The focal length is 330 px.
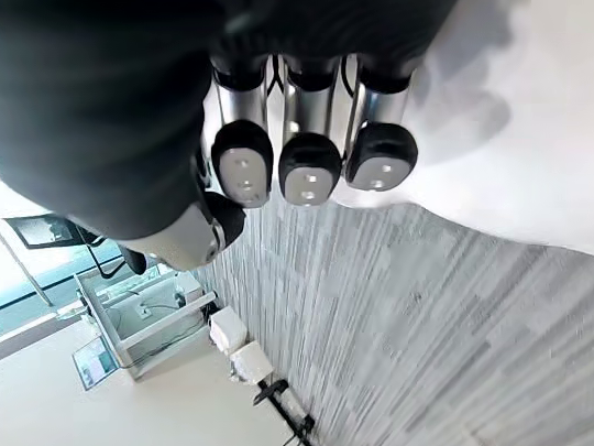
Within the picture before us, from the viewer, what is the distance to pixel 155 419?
2104 mm

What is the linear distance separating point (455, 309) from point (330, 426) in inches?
52.99

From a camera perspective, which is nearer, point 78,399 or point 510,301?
point 510,301

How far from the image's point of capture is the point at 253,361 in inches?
85.69

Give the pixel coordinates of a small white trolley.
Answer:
[143,313]

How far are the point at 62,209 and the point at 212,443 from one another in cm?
251.2

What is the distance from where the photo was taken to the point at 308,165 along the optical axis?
0.107 metres

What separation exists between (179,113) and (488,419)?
119.1 centimetres

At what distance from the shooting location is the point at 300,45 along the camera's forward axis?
0.073 m

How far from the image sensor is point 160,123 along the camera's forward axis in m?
0.060

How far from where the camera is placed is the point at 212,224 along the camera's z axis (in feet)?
0.379

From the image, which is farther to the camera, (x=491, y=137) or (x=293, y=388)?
(x=293, y=388)

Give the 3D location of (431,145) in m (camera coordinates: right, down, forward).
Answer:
(0.090, -0.051, 0.233)

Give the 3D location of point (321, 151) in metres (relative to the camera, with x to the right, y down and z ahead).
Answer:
(0.008, -0.023, 0.107)

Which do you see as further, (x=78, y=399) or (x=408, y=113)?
(x=78, y=399)

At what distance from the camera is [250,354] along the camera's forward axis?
2.186m

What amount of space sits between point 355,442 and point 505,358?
3.838 ft

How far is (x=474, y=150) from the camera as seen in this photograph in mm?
221
